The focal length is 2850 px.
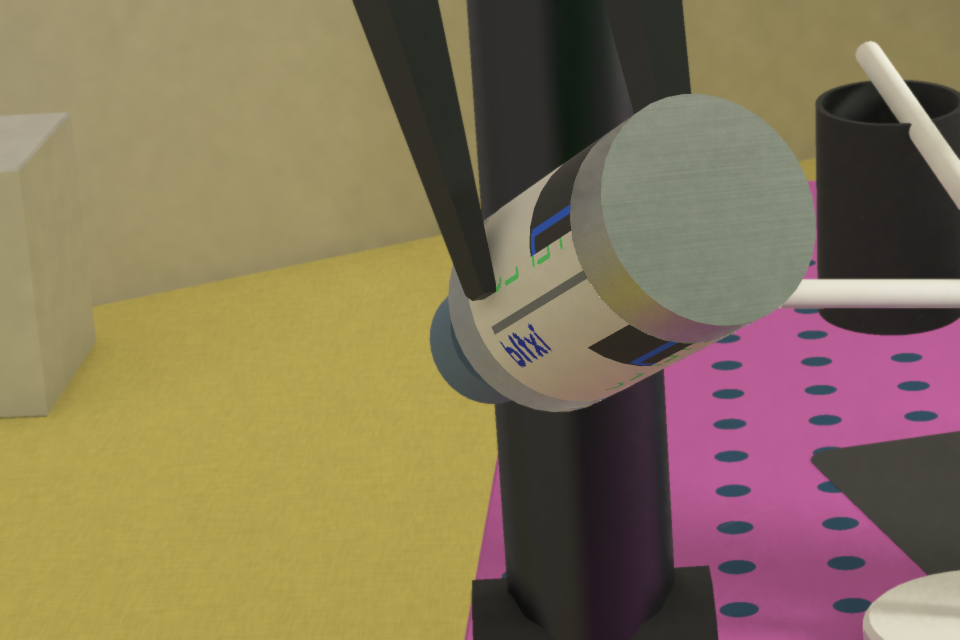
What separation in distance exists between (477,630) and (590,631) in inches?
1.63

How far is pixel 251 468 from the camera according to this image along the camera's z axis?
404.8 cm

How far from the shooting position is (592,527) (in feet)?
3.32

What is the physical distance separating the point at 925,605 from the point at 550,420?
1.352ft

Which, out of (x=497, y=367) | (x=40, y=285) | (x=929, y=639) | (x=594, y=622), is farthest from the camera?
(x=40, y=285)

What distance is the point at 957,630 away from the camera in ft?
4.35

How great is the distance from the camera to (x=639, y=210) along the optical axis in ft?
1.90

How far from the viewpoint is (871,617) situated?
1.35 metres

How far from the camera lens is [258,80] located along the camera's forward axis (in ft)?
16.24

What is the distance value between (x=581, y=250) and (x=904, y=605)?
805mm

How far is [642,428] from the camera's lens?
1.01 metres

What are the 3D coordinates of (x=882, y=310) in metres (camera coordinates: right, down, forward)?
(0.196, -0.005, 1.390)

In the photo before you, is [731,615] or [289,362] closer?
[731,615]

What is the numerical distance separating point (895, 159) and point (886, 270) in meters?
0.06

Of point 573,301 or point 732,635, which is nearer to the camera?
point 573,301

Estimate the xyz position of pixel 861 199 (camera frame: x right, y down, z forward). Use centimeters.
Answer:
(18.4, -5.8, 137.2)

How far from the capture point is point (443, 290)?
15.905 ft
